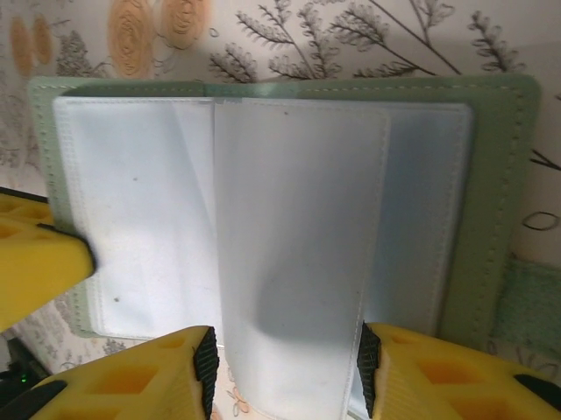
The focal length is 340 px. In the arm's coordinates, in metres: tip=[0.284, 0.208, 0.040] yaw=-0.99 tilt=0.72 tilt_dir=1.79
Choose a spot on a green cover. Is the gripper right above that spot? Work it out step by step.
Green cover: pixel (503, 101)
Spot straight below the gripper: (303, 328)
Offset right in the picture ~ 0.042 m
Offset up in the picture ~ 0.061 m
Picture right, in the arm's axes = (cos(yaw), sin(yaw)) = (cos(-0.99), sin(-0.99)) = (0.549, -0.836)
Picture up, in the arm's axes = (-sin(yaw), cos(yaw)) = (0.836, 0.549)
Move = offset right * picture right + offset up * picture up = 0.042 * (0.549, -0.836) + 0.061 * (0.836, 0.549) = (0.074, -0.002) m
Goal = tip + move = (0.284, 0.208) + (0.074, -0.002) = (0.358, 0.206) m
Distance to move = sqrt(0.074**2 + (-0.002)**2) = 0.074 m
Lined up (within 0.02 m)? 0.074 >= 0.02, so no
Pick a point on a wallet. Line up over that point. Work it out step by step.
Wallet: pixel (281, 214)
Spot straight below the gripper: (303, 328)
Offset right in the picture ~ -0.005 m
Offset up in the picture ~ 0.033 m
Picture right, in the arm's axes = (cos(yaw), sin(yaw)) = (cos(-0.99), sin(-0.99)) = (0.549, -0.836)
Picture up, in the arm's axes = (-sin(yaw), cos(yaw)) = (0.836, 0.549)
Move = offset right * picture right + offset up * picture up = -0.005 * (0.549, -0.836) + 0.033 * (0.836, 0.549) = (0.025, 0.022) m
Goal = tip + move = (0.284, 0.208) + (0.025, 0.022) = (0.309, 0.230) m
Distance to move = sqrt(0.025**2 + 0.022**2) = 0.033 m
Lined up before the move (within 0.02 m)? 0.033 >= 0.02, so no
